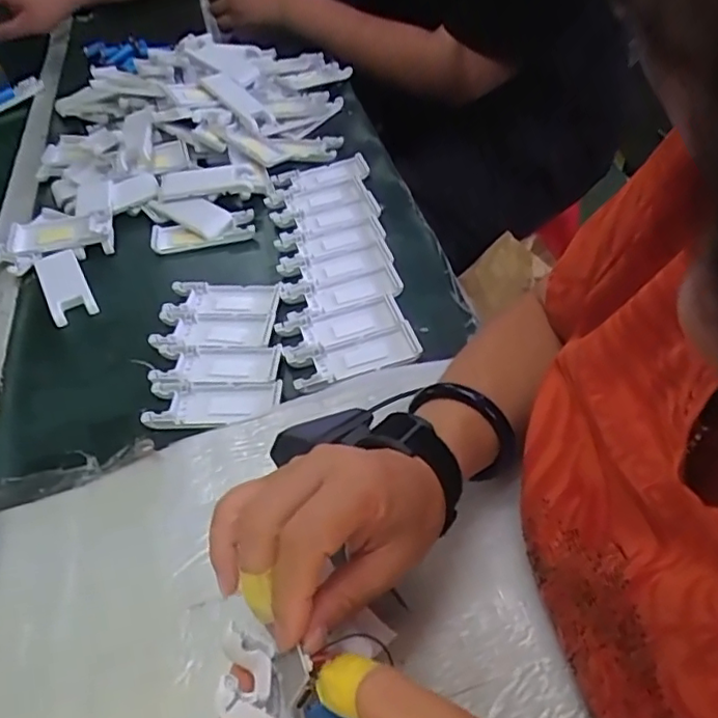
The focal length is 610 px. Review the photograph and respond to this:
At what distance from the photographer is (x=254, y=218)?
635 mm

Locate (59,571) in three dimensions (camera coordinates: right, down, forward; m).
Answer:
(-0.193, 0.137, 0.395)

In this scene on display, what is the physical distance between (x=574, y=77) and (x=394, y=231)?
22.31 inches

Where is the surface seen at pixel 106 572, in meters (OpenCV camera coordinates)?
(-0.161, 0.136, 0.392)

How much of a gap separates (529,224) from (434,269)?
0.590 metres

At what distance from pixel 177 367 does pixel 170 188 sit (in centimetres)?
24.3

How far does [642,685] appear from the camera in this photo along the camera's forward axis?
0.254 m

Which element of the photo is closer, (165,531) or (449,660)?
(449,660)

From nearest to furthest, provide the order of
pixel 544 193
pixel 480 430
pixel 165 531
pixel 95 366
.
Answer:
pixel 480 430 < pixel 165 531 < pixel 95 366 < pixel 544 193

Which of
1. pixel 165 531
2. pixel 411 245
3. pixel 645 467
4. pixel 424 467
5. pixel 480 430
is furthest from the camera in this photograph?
pixel 411 245

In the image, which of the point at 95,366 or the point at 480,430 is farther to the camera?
the point at 95,366

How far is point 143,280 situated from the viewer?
0.602 meters

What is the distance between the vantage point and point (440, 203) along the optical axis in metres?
0.958

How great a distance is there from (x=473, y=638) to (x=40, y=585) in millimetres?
269

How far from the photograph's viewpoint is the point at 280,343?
1.668 ft

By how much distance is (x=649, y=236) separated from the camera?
29.0cm

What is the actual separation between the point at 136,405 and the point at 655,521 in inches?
14.60

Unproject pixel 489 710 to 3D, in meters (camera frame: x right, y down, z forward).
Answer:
(0.067, 0.182, 0.318)

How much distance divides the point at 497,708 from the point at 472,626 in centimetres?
4.2

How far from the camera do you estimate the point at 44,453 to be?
0.461 metres

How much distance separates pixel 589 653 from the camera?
287 millimetres

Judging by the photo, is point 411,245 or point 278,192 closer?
point 411,245

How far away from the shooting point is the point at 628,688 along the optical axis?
26.2 cm
